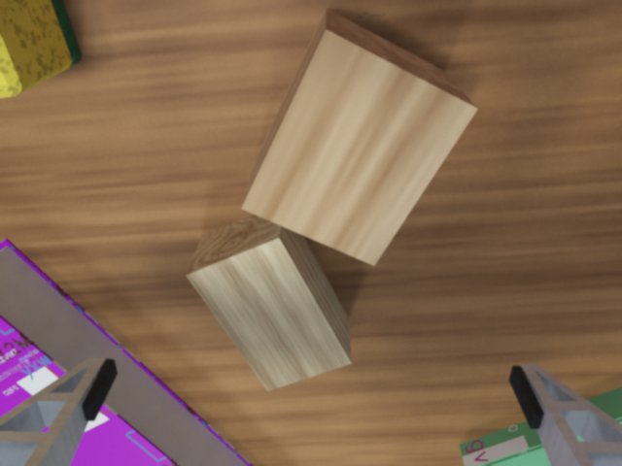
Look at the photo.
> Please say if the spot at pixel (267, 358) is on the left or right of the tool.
Left.
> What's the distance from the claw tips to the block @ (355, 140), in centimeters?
6.0 cm.
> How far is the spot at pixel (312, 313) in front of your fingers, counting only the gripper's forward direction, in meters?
0.031 m.
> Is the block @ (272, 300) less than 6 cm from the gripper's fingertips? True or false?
True.
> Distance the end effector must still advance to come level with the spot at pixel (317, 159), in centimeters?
1.6 cm.
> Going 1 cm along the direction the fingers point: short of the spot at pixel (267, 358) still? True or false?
True.
